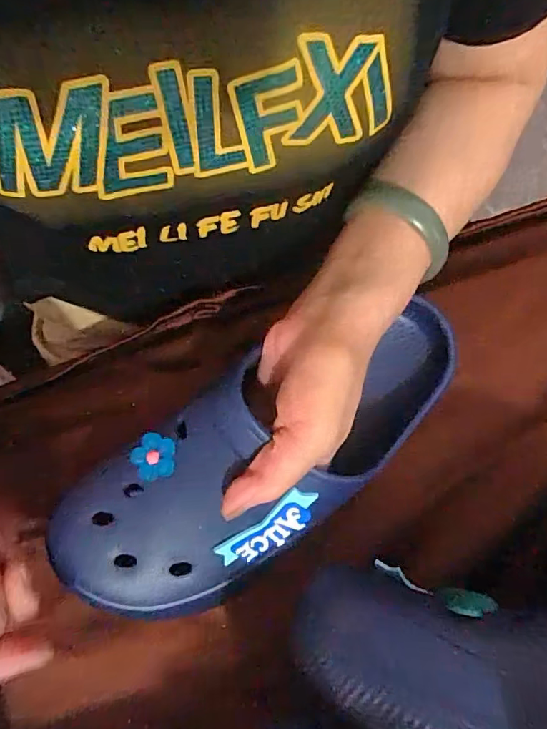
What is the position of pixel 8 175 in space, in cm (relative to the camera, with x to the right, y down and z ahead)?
(-11.3, -7.9, 21.8)

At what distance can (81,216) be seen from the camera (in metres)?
0.247

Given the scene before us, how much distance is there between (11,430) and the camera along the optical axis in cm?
33.5

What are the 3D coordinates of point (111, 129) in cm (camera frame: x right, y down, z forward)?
(-6.7, -9.6, 21.2)

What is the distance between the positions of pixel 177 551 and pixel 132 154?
0.195m

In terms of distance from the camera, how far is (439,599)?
0.756 ft

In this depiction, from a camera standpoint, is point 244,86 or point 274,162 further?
point 274,162

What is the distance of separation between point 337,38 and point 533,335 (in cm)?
24.0

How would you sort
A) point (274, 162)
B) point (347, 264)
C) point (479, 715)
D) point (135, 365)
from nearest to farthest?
point (479, 715) < point (274, 162) < point (347, 264) < point (135, 365)

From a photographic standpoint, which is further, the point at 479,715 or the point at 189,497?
the point at 189,497

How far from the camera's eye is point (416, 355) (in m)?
0.317

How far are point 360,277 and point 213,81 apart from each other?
0.359 ft

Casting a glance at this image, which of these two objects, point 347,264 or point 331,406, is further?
point 347,264

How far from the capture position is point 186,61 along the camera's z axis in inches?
7.98

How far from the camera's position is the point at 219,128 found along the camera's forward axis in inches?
8.75

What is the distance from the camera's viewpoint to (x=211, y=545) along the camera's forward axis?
10.31 inches

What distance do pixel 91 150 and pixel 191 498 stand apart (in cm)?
16.9

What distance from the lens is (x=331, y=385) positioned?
0.752 feet

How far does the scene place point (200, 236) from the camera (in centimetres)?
28.4

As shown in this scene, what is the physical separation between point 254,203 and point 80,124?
9.4 centimetres

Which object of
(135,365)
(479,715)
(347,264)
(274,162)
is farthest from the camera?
(135,365)

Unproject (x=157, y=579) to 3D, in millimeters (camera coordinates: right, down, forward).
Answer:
(-62, 116, 264)

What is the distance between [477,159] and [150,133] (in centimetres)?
18.6
